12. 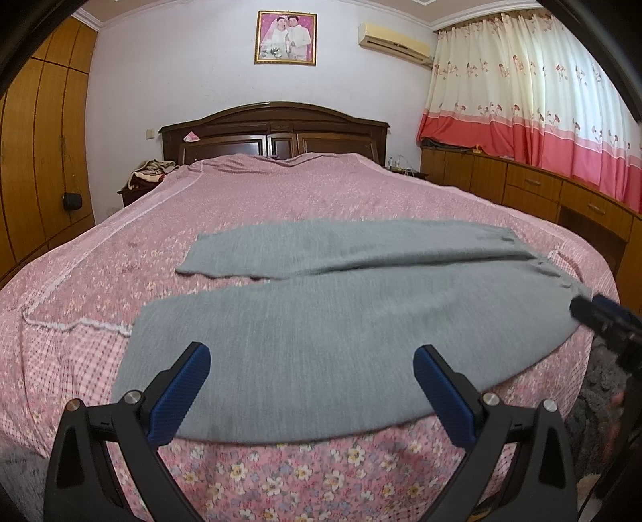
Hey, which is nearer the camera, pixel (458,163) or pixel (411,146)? pixel (458,163)
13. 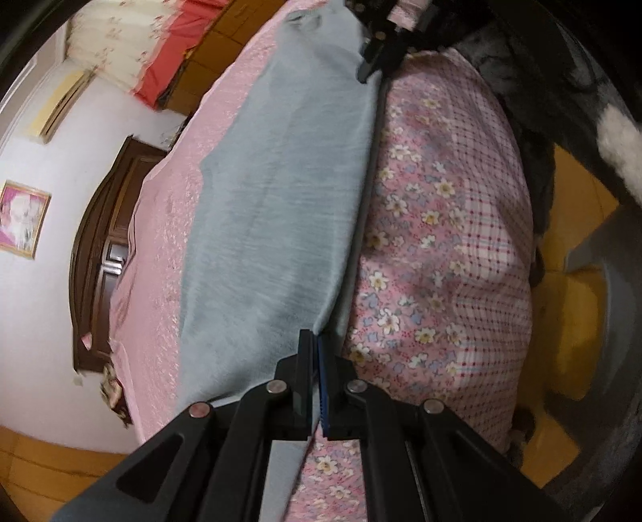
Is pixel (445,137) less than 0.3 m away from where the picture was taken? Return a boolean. true
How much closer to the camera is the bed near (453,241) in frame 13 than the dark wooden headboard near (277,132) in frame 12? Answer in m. 1.878
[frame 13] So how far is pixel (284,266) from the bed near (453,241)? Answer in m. 0.105
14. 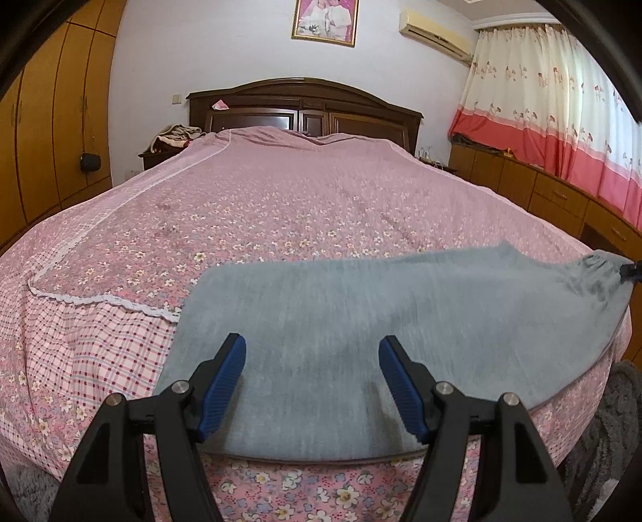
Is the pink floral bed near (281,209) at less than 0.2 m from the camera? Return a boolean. false
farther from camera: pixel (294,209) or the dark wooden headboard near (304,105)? dark wooden headboard near (304,105)
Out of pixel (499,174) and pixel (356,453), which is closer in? pixel (356,453)
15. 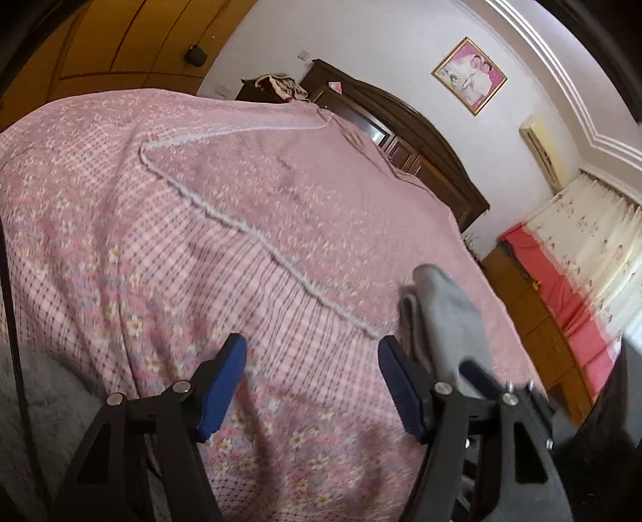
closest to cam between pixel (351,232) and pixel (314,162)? pixel (351,232)
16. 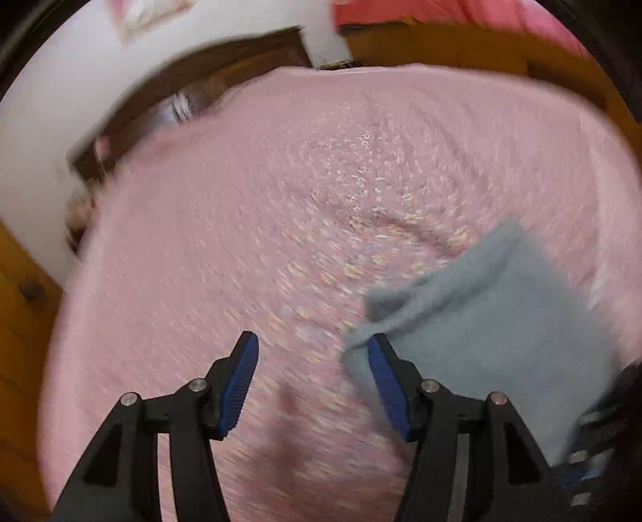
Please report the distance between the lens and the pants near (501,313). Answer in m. 0.114
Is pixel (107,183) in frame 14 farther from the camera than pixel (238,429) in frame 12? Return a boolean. true
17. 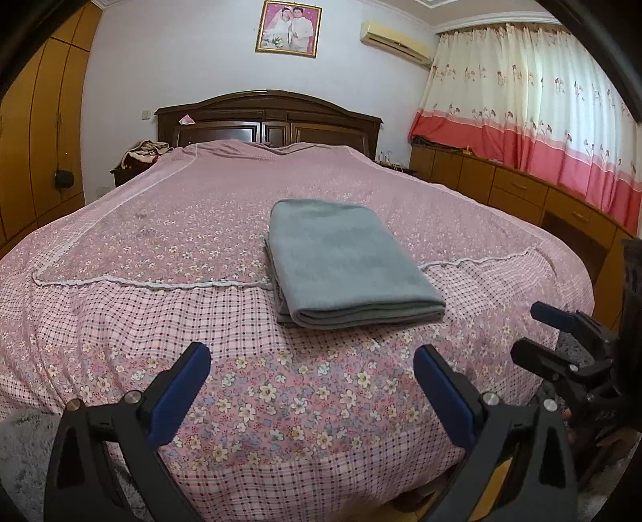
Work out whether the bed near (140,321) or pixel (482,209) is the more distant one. pixel (482,209)
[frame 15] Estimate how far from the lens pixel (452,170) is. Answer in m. 1.998
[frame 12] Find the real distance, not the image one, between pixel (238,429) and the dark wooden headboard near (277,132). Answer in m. 2.350
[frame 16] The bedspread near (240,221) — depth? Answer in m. 0.270
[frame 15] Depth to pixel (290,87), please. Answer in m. 1.561
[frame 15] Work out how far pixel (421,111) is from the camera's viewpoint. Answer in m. 1.782
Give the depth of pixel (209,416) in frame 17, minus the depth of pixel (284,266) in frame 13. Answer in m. -0.040
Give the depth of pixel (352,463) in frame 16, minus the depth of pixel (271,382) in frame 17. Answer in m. -0.050
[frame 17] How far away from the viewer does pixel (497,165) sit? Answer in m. 1.513
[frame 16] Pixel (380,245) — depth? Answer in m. 0.180
